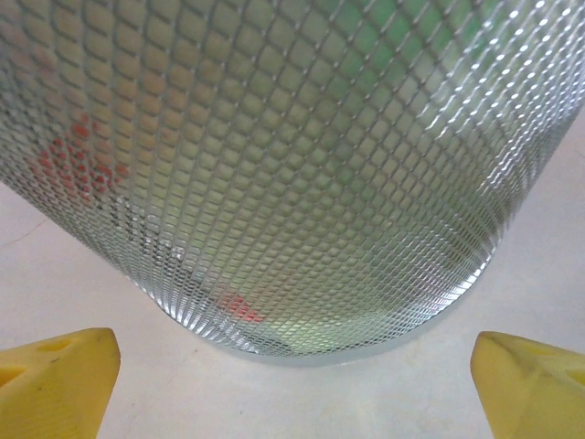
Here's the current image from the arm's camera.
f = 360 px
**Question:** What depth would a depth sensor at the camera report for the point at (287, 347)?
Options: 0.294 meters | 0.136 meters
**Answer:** 0.136 meters

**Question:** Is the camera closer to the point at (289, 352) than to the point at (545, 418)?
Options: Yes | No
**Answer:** No

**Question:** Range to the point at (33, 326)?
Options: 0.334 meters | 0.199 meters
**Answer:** 0.199 meters

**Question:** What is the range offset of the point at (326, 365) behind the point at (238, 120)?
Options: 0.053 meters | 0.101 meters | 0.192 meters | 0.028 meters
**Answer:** 0.101 meters

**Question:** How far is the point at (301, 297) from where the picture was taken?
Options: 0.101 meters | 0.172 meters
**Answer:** 0.101 meters

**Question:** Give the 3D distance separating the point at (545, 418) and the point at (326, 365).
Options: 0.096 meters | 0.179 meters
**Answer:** 0.096 meters

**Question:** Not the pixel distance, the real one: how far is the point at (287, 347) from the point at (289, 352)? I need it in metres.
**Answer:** 0.007 meters

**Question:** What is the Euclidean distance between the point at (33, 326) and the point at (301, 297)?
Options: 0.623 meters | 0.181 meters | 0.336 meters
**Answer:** 0.181 meters

